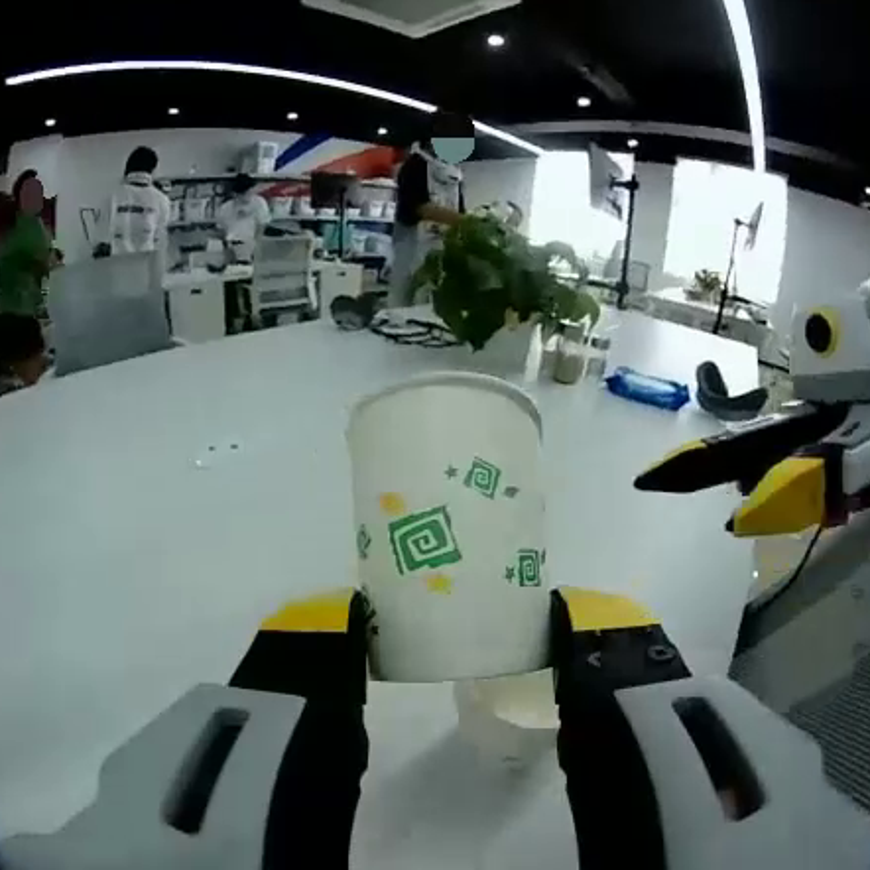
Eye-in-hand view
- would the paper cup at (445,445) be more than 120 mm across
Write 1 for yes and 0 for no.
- 0
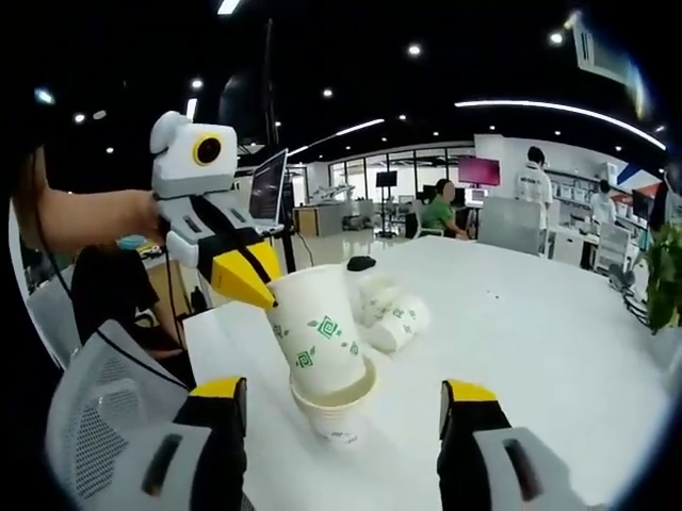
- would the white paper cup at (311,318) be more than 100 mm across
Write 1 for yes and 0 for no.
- 0
